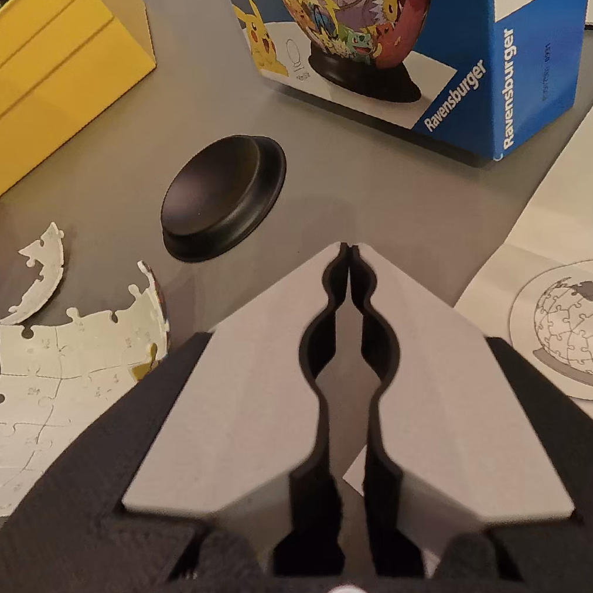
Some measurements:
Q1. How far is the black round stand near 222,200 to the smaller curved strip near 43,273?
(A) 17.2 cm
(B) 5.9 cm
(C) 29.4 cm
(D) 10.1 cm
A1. A

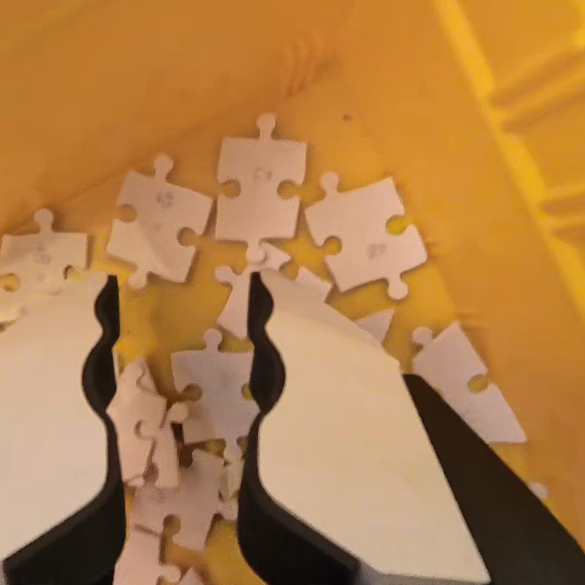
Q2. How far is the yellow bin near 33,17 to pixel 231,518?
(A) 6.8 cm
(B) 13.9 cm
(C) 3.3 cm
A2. B

